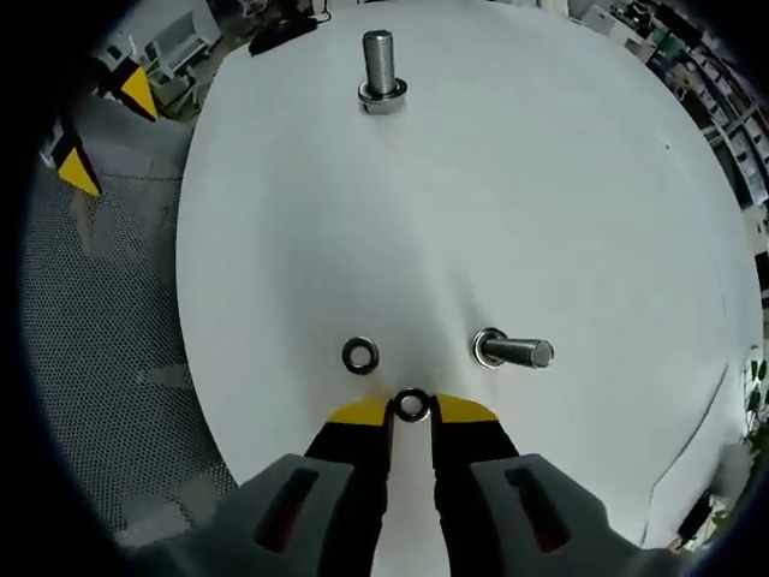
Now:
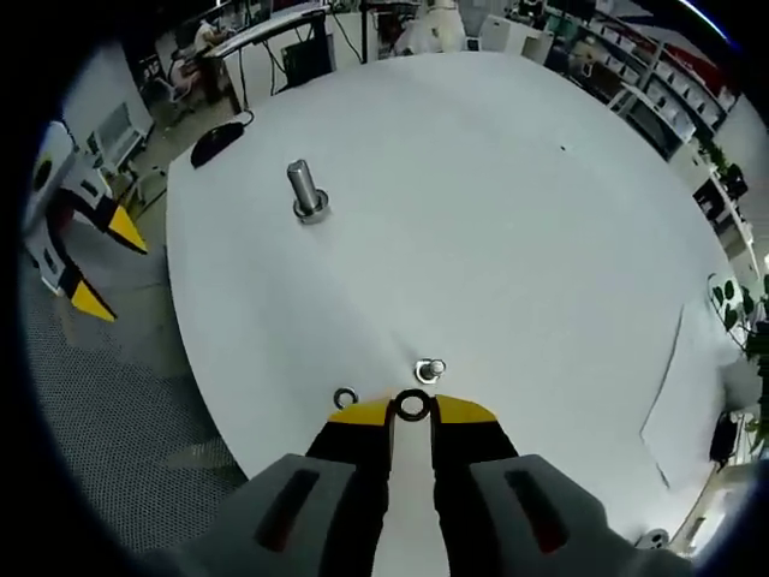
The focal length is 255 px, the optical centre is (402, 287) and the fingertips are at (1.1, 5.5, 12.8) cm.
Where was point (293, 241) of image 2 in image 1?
[351, 130]
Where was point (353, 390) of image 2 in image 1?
[371, 343]
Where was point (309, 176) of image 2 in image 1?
[390, 52]
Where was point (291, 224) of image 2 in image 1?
[352, 110]
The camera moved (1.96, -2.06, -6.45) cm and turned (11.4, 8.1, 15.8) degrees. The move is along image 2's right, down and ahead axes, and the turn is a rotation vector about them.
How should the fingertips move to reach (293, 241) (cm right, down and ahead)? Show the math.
Same point in image 1: (351, 130)
Lens distortion: too large to triangulate
Depth by eye ~ 23.4 cm
Right of the camera ~ -10.9 cm
Down from the camera ~ -4.6 cm
From the fingertips = (right, down, depth) - fingertips = (-10.9, -4.6, 23.4) - (1.1, 5.5, 12.8) = (-12.0, -10.1, 10.6) cm
Between the fingers? no
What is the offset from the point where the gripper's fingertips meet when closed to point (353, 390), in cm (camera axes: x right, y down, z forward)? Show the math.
Same point in image 1: (371, 343)
Lens distortion: too large to triangulate
Depth by eye ~ 18.4 cm
Right of the camera ~ -3.9 cm
Down from the camera ~ 8.1 cm
From the fingertips = (right, down, depth) - fingertips = (-3.9, 8.1, 18.4) - (1.1, 5.5, 12.8) = (-5.0, 2.6, 5.6) cm
Between the fingers? no
